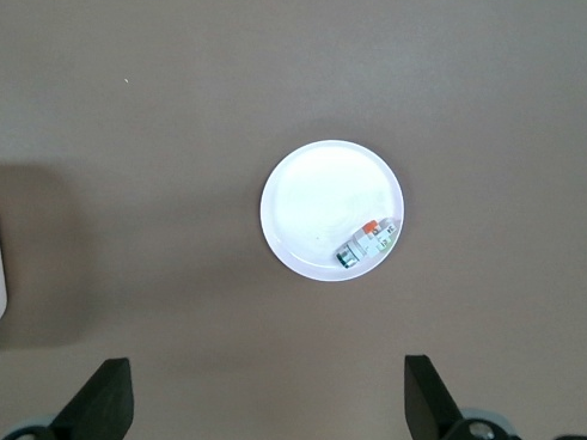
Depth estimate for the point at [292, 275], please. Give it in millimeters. roughly 633 millimeters
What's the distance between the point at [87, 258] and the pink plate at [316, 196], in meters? roughly 0.321 meters
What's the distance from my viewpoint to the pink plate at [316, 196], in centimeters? roughly 60.5 centimeters
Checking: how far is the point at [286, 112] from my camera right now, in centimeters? roughly 59.0 centimeters
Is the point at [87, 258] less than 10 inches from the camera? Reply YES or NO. NO
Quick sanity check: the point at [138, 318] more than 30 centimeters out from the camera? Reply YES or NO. YES
